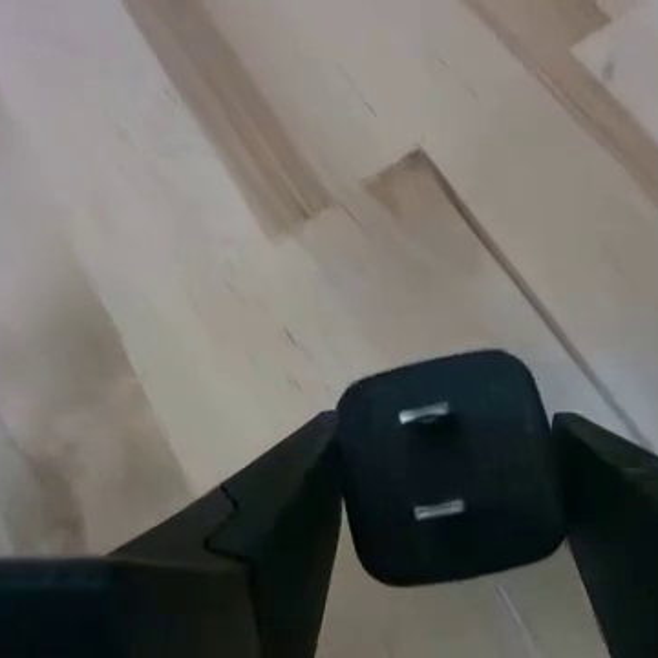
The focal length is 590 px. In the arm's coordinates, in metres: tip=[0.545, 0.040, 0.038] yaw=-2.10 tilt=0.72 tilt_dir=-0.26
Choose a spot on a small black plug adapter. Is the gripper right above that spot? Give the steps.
Small black plug adapter: at (445, 465)
Going straight down, the gripper lands at: (450, 437)
Offset right in the image: about 0.002 m
Offset up in the image: about -0.007 m
Image right, in the arm's axes = (cos(yaw), sin(yaw)) = (cos(-2.10), sin(-2.10)) = (-0.505, -0.863)
Image up, in the arm's axes = (-sin(yaw), cos(yaw)) = (0.863, -0.505)
Move = offset right * image right + offset up * image up = 0.002 * (-0.505, -0.863) + (-0.007) * (0.863, -0.505) = (-0.007, 0.002) m
New position = tip + move = (0.545, 0.040) + (-0.007, 0.002) = (0.538, 0.042) m
Length of the move = sqrt((-0.007)^2 + 0.002^2) = 0.007 m
Lined up (within 0.02 m)? 0.007 < 0.02, so yes
